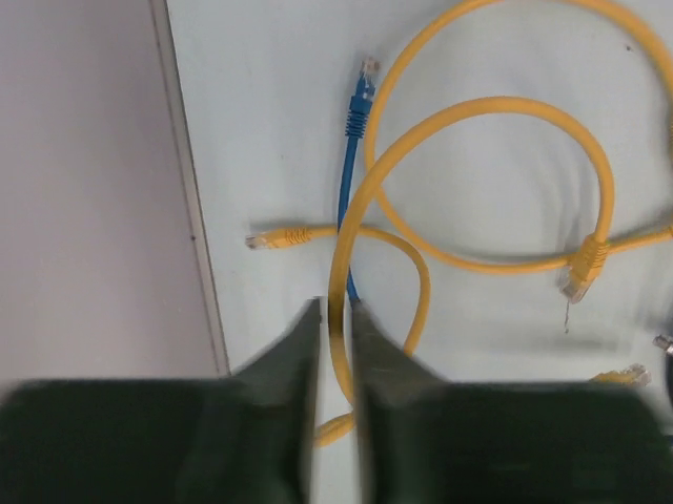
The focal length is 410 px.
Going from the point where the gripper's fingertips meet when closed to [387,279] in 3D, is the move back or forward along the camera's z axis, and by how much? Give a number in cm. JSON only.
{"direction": "forward", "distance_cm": 11.8}

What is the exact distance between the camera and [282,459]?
0.060 meters

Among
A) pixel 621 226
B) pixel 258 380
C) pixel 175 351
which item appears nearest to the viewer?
pixel 258 380

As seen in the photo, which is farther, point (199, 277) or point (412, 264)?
point (199, 277)

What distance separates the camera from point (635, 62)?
19.3cm

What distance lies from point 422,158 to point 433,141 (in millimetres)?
11

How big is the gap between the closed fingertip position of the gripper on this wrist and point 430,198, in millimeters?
119

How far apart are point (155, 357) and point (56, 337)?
79mm

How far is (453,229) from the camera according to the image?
244 millimetres

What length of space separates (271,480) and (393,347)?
4.5 centimetres

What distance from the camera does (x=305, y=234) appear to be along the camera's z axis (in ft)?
0.873

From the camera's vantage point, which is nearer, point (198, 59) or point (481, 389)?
point (481, 389)

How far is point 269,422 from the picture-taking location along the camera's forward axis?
0.157 feet

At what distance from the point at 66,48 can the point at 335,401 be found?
0.930ft

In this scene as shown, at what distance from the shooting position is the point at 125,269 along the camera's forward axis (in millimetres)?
263

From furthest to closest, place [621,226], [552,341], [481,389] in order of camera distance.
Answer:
[552,341] → [621,226] → [481,389]

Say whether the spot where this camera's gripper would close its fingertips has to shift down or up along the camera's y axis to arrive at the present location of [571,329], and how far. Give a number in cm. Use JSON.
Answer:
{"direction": "down", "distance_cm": 2.7}

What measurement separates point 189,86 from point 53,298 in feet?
0.489

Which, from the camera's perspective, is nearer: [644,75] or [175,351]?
[644,75]

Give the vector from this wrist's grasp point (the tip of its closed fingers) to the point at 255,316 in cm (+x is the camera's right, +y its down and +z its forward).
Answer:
(-6.2, 2.8, 16.0)

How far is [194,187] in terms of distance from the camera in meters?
0.286

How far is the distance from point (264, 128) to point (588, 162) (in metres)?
0.184

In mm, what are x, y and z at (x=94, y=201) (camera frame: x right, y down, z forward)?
(-144, -32, 239)

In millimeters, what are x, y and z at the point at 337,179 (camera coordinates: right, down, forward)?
(-2, -47, 253)

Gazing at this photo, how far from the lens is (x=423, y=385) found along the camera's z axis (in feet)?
0.236

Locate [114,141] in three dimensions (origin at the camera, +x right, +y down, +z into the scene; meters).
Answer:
(-0.138, -0.070, 0.249)

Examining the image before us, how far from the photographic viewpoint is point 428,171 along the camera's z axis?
237 mm
